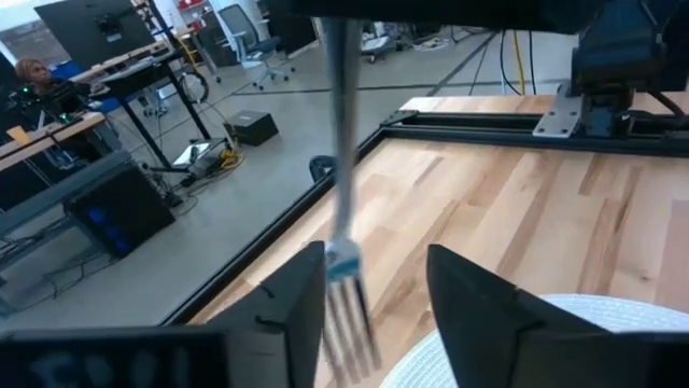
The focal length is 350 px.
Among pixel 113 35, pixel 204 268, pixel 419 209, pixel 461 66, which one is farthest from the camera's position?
pixel 461 66

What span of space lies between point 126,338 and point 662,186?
0.536m

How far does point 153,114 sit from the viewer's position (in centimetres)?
430.0

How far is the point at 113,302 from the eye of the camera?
6.649 feet

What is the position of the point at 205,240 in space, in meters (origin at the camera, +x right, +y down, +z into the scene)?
(-0.926, 0.278, 2.268)

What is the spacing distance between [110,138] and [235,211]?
1.082 m

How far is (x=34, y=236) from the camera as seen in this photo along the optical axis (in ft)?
8.273

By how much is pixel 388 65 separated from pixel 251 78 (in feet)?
6.894

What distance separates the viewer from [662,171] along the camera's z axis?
0.422m

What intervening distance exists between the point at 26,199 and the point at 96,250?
23.12 inches

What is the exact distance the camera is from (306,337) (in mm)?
77

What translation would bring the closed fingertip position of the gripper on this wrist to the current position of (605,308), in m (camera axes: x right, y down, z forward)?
(0.222, 0.080, 0.200)

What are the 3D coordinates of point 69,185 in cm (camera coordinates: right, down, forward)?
(-186.5, -8.2, 231.8)

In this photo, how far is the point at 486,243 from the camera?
0.419m

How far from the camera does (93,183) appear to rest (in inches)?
89.76

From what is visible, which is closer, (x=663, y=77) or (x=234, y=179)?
(x=663, y=77)

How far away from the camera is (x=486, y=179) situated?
0.515 metres

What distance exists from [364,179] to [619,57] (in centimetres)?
38.4

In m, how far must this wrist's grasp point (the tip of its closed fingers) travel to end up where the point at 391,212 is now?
0.416

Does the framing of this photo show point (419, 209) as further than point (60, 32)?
No

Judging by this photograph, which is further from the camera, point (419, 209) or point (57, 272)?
point (57, 272)

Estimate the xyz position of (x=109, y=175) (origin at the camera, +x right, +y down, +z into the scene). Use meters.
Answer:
(-1.605, -0.155, 2.333)

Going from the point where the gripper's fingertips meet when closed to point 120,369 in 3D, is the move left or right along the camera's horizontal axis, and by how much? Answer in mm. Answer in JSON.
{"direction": "left", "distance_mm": 34}

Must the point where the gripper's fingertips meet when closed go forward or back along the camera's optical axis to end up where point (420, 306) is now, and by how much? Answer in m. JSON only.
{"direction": "forward", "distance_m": 0.266}

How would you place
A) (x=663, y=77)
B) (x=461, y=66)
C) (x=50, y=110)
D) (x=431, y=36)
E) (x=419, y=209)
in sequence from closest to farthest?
1. (x=419, y=209)
2. (x=663, y=77)
3. (x=50, y=110)
4. (x=461, y=66)
5. (x=431, y=36)

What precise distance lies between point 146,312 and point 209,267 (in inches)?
15.04

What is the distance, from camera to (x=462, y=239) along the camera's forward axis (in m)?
0.434
